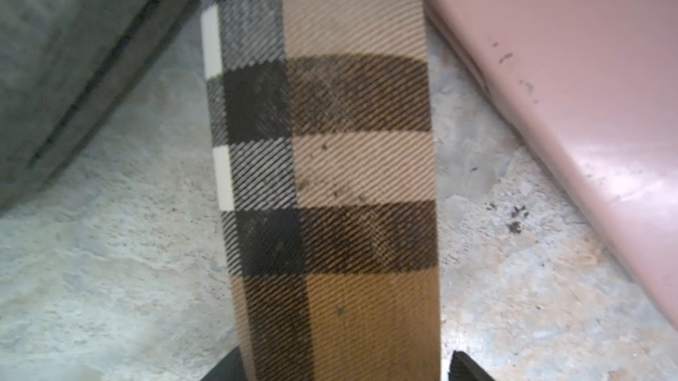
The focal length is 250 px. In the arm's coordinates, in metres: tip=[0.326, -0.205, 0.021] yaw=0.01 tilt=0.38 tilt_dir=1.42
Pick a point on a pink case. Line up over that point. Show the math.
Pink case: pixel (593, 54)
Going straight down, the gripper lands at: (351, 335)
Error right in the image ≈ 0.077 m
Error up in the image ≈ 0.097 m
Image right, in the arm's axes = (cos(yaw), sin(yaw)) = (cos(0.01), sin(0.01)) = (1.000, 0.010)
Image up, in the arm's axes = (-sin(yaw), cos(yaw)) = (-0.010, 1.000)
Move = error right · image right + error up · image up = 0.077 · (1.000, 0.010) + 0.097 · (-0.010, 1.000) = (0.076, 0.098) m
Goal = tip + move = (0.326, -0.205) + (0.076, 0.098) = (0.402, -0.107) m
Length of the move = √(0.076² + 0.098²) = 0.124 m
Lined up already (within 0.02 m)? 0.124 ≥ 0.02, so no
